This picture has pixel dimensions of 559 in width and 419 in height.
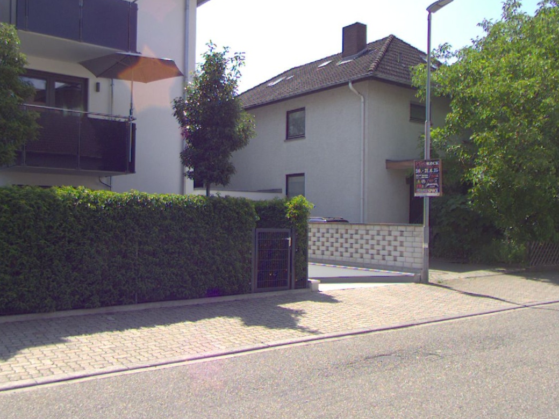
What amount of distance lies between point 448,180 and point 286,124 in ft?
23.0

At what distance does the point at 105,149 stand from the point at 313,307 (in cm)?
588

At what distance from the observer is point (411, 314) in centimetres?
927

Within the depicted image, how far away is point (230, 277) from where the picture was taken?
10.2 meters

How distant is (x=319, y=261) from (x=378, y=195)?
627 cm

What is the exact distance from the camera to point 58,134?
11.0 metres

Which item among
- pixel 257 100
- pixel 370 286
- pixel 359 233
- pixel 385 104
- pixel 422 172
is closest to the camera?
pixel 370 286

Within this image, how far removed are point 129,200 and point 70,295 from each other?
5.84 ft

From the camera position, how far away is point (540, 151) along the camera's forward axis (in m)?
17.1

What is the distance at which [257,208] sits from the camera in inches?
469

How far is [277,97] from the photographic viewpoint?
24311 millimetres

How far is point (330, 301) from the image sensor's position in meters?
9.92

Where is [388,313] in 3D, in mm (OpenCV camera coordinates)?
(1764, 1660, 9140)

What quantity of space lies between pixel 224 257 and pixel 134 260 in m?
1.98

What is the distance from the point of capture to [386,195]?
70.6ft

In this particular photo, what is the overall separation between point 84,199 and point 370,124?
575 inches

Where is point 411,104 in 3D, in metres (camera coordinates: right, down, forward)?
(5.38, -4.21, 23.18)

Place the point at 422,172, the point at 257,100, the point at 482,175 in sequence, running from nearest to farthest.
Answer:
1. the point at 422,172
2. the point at 482,175
3. the point at 257,100

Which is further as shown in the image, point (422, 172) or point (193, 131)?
point (422, 172)

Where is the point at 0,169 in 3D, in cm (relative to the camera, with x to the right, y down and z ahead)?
(-662, -92, 1174)

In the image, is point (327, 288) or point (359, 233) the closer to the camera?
point (327, 288)

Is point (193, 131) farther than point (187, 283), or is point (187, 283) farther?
point (193, 131)

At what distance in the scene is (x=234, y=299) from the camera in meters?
9.69
